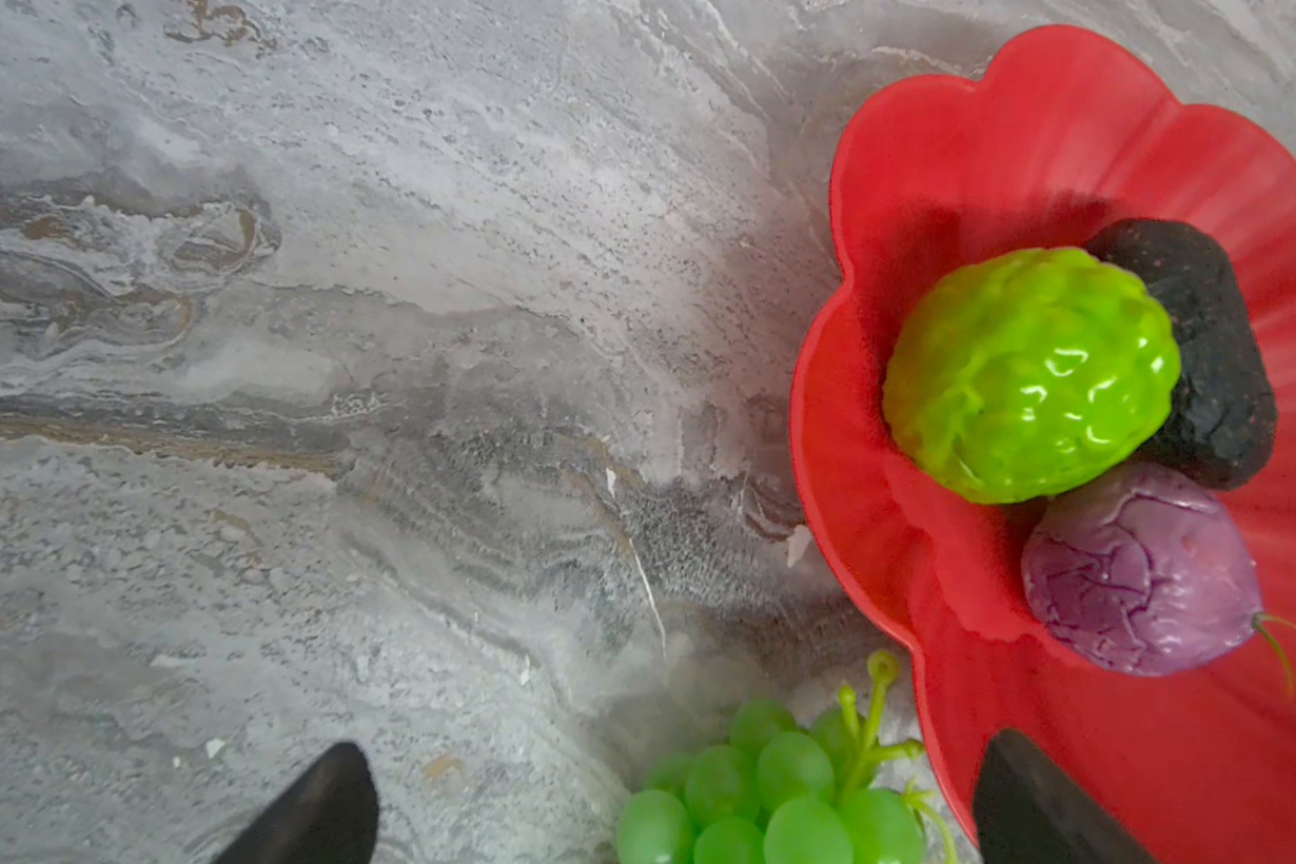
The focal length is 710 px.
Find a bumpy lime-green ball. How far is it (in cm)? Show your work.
Location: (1035, 358)
Opposite edges: (993, 259), (1065, 490)
Apparent size = √((1065 − 993)² + (490 − 259)²) = 242 px
Physical size ≈ 6.4 cm
Distance = focal length × physical size / apparent size = 710 × 6.4 / 242 = 18.8 cm
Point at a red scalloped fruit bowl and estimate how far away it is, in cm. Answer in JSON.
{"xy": [1245, 780], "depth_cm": 21.4}
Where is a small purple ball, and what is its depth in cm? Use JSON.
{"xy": [1140, 569], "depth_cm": 19.7}
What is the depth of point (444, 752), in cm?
17.9
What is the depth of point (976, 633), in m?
0.230
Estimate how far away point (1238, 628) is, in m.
0.198
